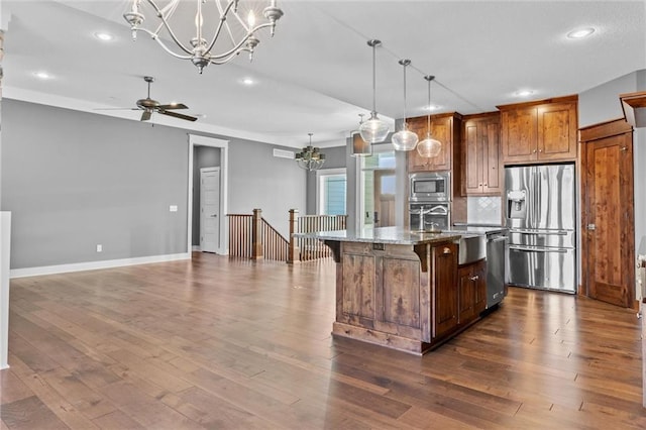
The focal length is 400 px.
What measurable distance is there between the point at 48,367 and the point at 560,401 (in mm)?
3190

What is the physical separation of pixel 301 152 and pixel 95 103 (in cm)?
456

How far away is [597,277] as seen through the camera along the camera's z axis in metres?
4.94

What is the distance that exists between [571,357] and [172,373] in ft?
9.19

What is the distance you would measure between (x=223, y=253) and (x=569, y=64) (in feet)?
24.2

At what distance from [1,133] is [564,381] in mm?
7557

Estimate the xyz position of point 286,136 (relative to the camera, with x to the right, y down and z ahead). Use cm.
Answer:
(-93, -198, 1018)

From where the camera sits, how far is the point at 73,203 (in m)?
6.69

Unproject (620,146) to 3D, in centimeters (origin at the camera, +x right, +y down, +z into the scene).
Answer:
(339, -78, 460)

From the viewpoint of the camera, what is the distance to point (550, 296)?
5.13m

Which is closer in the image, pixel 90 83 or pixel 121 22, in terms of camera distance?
pixel 121 22

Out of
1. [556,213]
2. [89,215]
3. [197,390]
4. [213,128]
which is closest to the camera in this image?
[197,390]

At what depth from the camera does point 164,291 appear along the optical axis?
5.15 m

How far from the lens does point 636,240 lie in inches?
173

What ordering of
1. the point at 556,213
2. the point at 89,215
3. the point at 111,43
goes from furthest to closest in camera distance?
the point at 89,215 → the point at 556,213 → the point at 111,43

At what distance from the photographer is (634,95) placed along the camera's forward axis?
7.56 ft

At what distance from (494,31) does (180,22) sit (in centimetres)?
262

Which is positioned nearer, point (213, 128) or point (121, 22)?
point (121, 22)

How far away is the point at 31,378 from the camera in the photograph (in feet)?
8.32

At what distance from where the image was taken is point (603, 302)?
477cm

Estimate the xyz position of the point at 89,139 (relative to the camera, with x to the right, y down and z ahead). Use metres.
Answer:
(-3.98, -1.28, 6.87)

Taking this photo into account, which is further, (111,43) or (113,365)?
(111,43)

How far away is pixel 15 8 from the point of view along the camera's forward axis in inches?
137
